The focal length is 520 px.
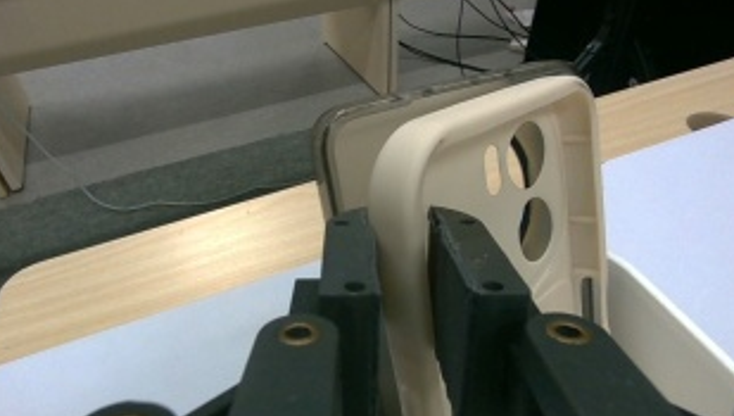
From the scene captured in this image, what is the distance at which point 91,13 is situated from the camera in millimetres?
1276

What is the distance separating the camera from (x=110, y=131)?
168.3cm

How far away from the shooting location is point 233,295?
0.281 meters

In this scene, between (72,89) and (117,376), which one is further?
(72,89)

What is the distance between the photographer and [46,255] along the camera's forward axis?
4.098 ft

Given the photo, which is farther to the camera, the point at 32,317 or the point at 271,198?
the point at 271,198

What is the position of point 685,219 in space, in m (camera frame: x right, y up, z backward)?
(0.197, -0.007, -0.320)

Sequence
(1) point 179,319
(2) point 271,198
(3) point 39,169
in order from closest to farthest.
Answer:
1. (1) point 179,319
2. (2) point 271,198
3. (3) point 39,169

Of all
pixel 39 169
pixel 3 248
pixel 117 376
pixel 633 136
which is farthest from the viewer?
pixel 39 169

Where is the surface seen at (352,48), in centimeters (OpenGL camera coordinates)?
(-5.3, 58.2, -189.6)

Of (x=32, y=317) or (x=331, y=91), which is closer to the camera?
(x=32, y=317)

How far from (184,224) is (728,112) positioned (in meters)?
0.462

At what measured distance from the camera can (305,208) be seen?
1.205ft

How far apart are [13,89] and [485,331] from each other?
2.046m

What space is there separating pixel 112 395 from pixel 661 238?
1.018 ft

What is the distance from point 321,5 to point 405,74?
0.468m

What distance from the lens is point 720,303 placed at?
0.271m

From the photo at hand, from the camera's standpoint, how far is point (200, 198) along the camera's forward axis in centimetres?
140.3

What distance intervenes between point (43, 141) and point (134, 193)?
0.493m

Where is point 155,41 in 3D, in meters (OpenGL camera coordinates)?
(-0.570, 0.449, -1.382)

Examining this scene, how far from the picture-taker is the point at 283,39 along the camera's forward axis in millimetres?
2202

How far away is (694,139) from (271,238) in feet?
1.047

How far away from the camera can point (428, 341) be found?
9.6cm
